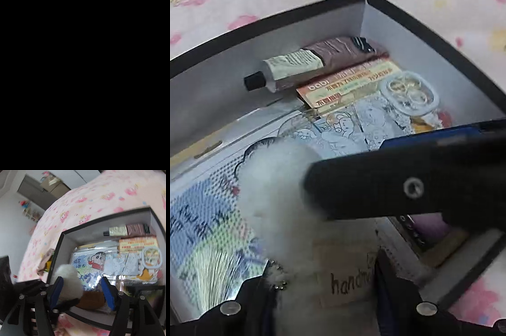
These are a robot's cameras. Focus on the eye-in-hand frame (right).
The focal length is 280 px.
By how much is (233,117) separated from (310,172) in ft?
0.645

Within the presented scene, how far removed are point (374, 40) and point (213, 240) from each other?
24.8cm

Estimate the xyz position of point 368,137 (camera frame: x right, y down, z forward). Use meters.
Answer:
(0.024, -0.024, 0.213)

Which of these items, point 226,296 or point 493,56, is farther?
point 493,56

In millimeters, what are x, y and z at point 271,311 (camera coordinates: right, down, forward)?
(-22, 47, 80)

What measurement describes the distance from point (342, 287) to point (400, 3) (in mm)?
351

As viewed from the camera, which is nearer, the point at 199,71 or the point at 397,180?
the point at 397,180

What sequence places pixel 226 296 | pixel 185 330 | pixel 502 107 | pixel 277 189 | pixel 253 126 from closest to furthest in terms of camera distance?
pixel 185 330
pixel 277 189
pixel 226 296
pixel 502 107
pixel 253 126

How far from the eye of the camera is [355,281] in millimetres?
88

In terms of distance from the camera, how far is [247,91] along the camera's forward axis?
0.795 ft

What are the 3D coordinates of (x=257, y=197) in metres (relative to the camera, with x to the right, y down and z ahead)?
(-0.027, 0.010, 0.090)

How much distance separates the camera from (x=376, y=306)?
0.295 ft

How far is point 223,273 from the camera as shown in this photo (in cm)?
16.6

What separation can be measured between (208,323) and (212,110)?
210 millimetres

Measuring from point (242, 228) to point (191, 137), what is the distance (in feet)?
0.374

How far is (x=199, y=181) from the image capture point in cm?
19.4

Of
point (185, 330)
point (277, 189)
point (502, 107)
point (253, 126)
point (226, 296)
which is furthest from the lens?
point (253, 126)

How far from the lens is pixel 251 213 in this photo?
90 mm

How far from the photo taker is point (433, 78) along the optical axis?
23.9 cm

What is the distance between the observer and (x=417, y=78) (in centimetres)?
24.8

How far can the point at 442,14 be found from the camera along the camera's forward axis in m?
0.292

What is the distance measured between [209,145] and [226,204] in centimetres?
6.2
